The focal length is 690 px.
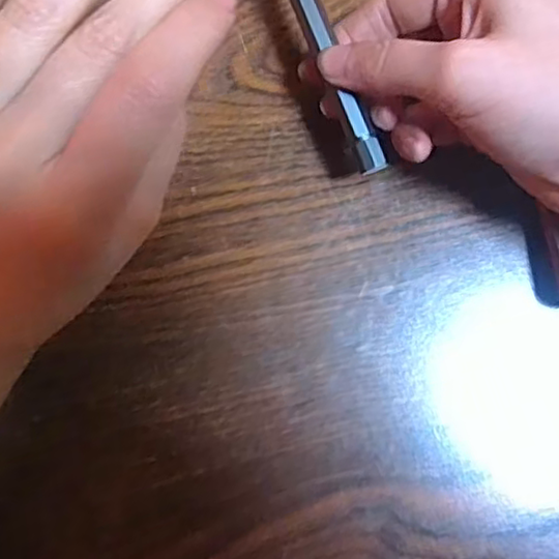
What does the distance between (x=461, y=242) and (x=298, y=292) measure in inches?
2.44

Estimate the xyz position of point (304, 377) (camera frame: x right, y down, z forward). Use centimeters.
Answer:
(0.9, 3.2, 24.9)

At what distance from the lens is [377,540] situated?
24.6cm

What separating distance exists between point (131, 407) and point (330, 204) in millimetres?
100

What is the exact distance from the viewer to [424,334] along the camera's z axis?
0.824 ft

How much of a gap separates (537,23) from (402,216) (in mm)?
89

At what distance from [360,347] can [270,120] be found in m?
0.09

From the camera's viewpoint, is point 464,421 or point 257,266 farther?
point 464,421

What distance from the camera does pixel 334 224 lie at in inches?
9.99

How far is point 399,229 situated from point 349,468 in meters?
0.08

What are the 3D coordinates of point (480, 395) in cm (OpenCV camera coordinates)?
(27.4, 15.2, 97.9)

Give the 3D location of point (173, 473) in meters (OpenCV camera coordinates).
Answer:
(-0.036, 0.064, 0.250)

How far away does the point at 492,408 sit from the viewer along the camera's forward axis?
97.1 cm

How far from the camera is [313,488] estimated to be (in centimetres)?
24.7

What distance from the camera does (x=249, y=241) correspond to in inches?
9.96

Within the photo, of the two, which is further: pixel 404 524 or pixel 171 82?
pixel 404 524

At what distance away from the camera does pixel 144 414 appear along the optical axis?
0.826 feet

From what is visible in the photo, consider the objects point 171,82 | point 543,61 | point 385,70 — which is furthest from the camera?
point 385,70

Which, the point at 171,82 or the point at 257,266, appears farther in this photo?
the point at 257,266

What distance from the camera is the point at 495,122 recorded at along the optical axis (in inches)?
7.31

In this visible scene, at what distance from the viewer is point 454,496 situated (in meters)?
0.25

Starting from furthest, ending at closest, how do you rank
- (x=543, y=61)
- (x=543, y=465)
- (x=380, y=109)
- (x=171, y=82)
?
1. (x=543, y=465)
2. (x=380, y=109)
3. (x=543, y=61)
4. (x=171, y=82)
